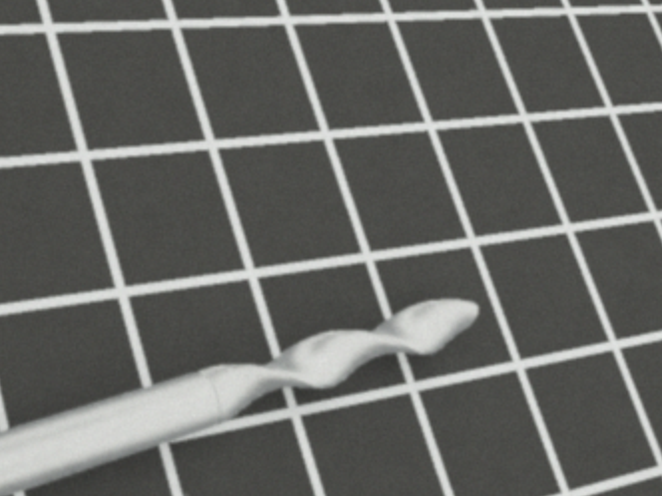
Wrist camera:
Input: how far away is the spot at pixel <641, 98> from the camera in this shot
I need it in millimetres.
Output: 343mm
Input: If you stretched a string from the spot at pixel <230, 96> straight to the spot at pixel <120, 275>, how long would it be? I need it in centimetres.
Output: 5.1cm
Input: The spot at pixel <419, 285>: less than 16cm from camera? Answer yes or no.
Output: No
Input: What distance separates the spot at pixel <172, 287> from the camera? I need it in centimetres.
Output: 25.3cm
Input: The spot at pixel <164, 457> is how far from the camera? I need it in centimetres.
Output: 23.9cm
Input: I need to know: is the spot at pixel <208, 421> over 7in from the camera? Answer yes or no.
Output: Yes
